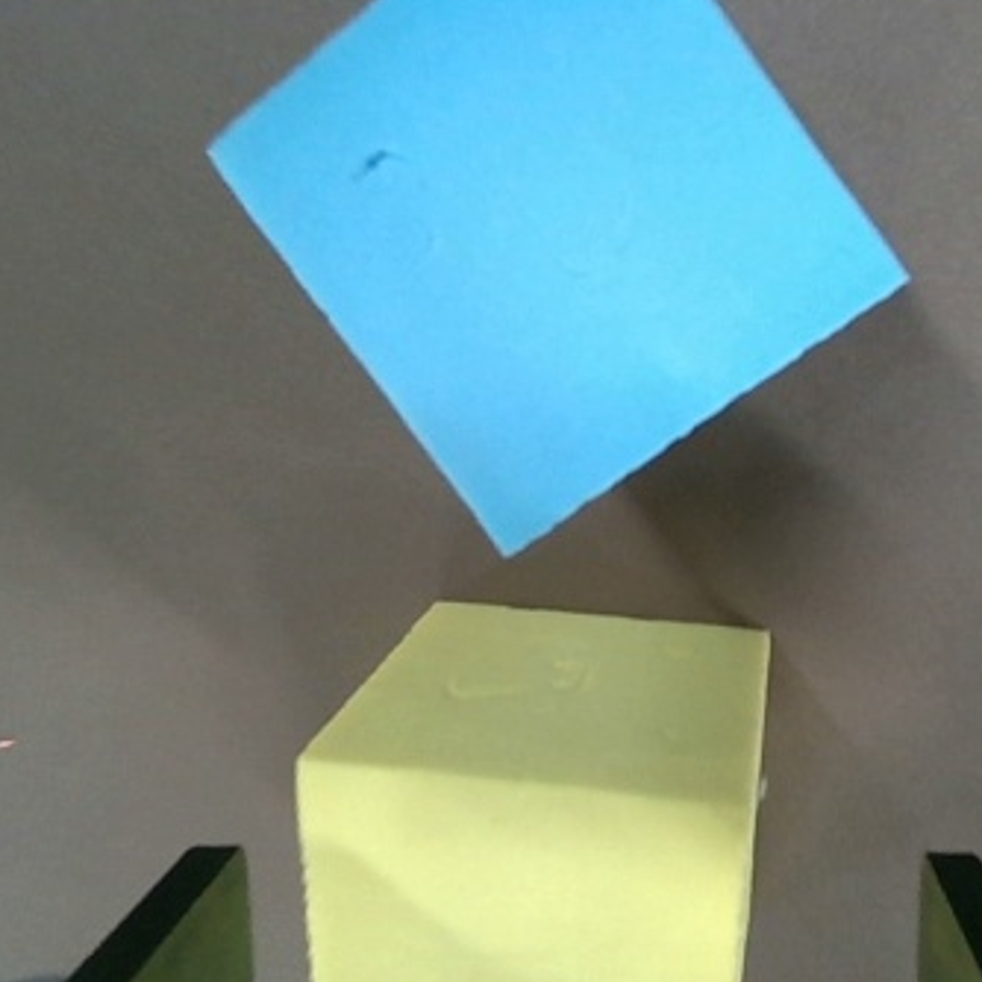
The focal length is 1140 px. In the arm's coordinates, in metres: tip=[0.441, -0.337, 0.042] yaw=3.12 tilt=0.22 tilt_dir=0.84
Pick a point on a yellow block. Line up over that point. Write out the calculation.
Yellow block: at (536, 898)
Going straight down, the gripper lands at: (584, 916)
Offset right in the picture ≈ -0.005 m
Offset up in the picture ≈ 0.008 m
Picture right, in the arm's axes = (cos(yaw), sin(yaw)) = (cos(3.12), sin(3.12)) = (-1.000, 0.022)
Picture up, in the arm's axes = (-sin(yaw), cos(yaw)) = (-0.022, -1.000)
Move = offset right · picture right + offset up · picture up = -0.005 · (-1.000, 0.022) + 0.008 · (-0.022, -1.000) = (0.005, -0.008) m
New position = tip + move = (0.441, -0.337) + (0.005, -0.008) = (0.446, -0.345) m
Distance to move = √(0.005² + (-0.008)²) = 0.009 m
Lined up to begin with (within 0.02 m)? 0.009 < 0.02, so yes
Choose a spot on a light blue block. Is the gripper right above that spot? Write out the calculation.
Light blue block: at (554, 166)
Going straight down, the gripper lands at: (584, 916)
Offset right in the picture ≈ 0.002 m
Offset up in the picture ≈ 0.104 m
Picture right, in the arm's axes = (cos(yaw), sin(yaw)) = (cos(3.12), sin(3.12)) = (-1.000, 0.022)
Picture up, in the arm's axes = (-sin(yaw), cos(yaw)) = (-0.022, -1.000)
Move = offset right · picture right + offset up · picture up = 0.002 · (-1.000, 0.022) + 0.104 · (-0.022, -1.000) = (-0.004, -0.104) m
New position = tip + move = (0.441, -0.337) + (-0.004, -0.104) = (0.437, -0.441) m
Distance to move = √((-0.004)² + (-0.104)²) = 0.104 m
Lined up (within 0.02 m)? 0.104 ≥ 0.02, so no
